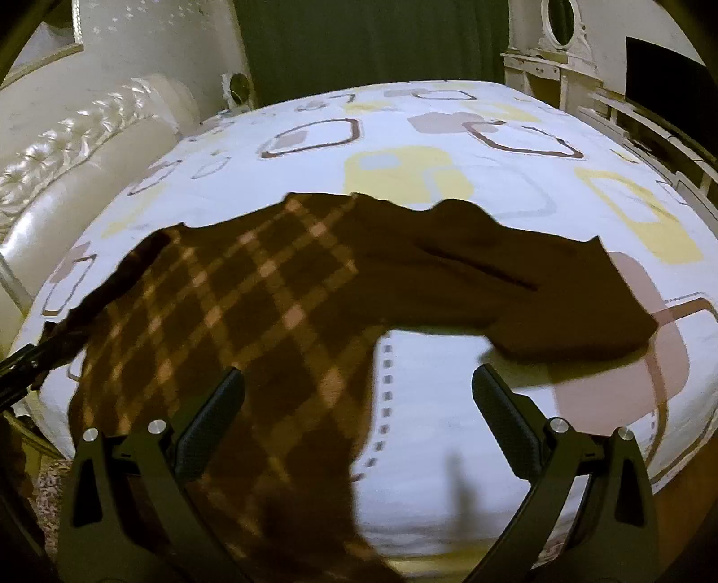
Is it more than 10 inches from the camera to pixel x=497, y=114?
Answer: yep
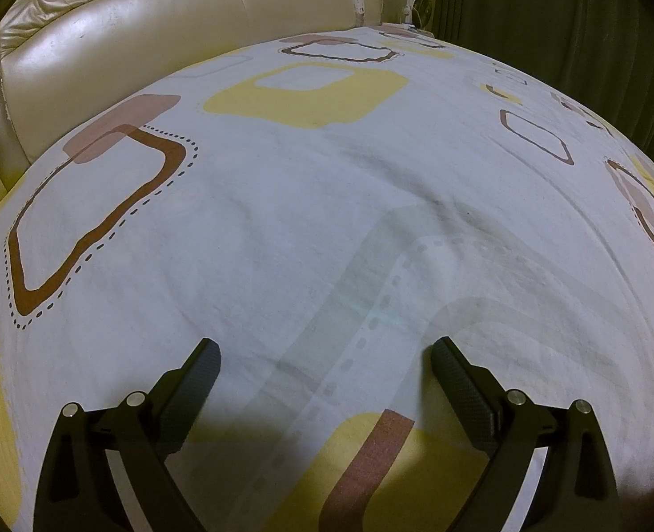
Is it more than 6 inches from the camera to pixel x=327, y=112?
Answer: yep
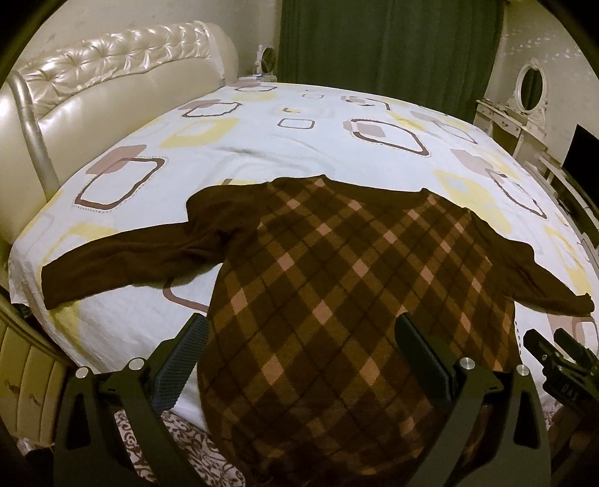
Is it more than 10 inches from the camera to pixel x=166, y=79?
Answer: yep
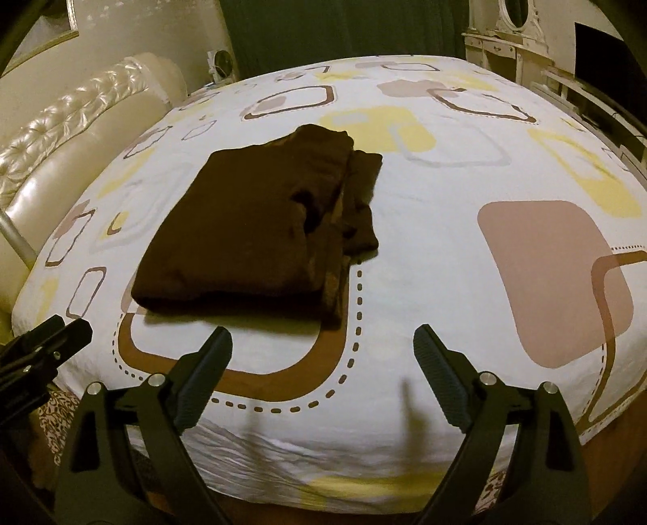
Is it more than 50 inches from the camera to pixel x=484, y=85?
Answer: nope
